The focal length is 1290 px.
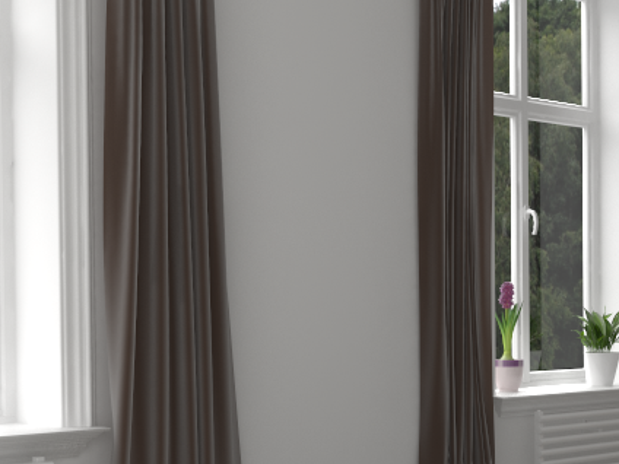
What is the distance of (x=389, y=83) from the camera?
194 inches

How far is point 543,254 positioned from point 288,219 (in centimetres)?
191

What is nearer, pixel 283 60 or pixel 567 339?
pixel 283 60

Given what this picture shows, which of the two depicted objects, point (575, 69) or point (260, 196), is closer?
point (260, 196)

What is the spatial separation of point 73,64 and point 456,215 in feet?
5.67

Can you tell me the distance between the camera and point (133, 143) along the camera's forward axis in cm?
398

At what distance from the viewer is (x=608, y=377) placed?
5.89 meters

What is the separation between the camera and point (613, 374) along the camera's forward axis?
5.91 metres

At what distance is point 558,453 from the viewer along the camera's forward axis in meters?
5.34

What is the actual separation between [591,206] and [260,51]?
2391 mm

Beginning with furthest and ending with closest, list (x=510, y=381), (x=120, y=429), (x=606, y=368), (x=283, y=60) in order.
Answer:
(x=606, y=368) → (x=510, y=381) → (x=283, y=60) → (x=120, y=429)

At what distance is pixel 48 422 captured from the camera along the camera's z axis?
13.2 feet

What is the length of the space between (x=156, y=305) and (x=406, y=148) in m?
1.41

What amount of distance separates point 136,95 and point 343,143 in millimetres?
1011

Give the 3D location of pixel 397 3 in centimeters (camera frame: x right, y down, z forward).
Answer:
(33, -86, 499)

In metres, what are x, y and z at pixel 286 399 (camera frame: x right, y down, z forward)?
(-0.08, 0.59, 4.52)

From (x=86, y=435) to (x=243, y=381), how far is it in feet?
2.22

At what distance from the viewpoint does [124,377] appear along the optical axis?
3.90 m

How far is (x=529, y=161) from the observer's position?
6035mm

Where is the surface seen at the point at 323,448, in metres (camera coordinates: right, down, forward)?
(0.05, 0.78, 4.62)

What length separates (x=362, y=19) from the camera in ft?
16.0

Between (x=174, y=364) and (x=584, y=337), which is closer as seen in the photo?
(x=174, y=364)

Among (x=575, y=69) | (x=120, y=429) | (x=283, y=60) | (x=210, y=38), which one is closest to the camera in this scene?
(x=120, y=429)
